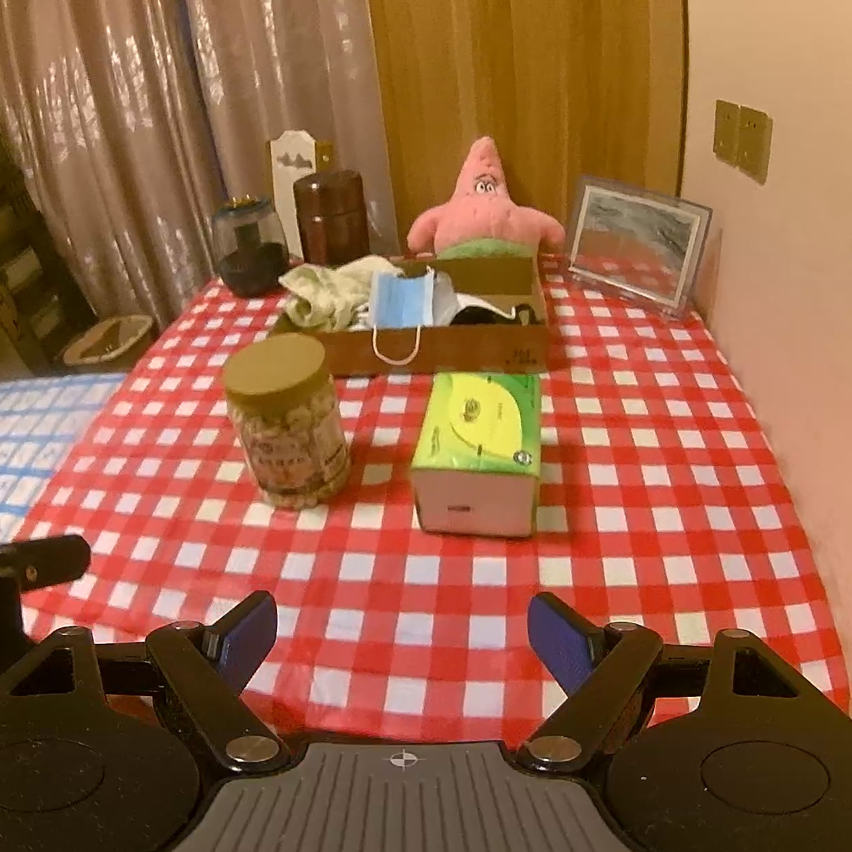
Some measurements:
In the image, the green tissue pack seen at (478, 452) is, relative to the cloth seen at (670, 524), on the left.
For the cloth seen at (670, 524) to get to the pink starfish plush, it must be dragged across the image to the left.
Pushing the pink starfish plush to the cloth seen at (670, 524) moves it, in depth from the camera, closer
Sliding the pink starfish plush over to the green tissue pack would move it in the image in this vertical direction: down.
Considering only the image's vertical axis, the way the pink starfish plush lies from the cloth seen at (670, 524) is up.
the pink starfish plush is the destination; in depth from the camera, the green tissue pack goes farther
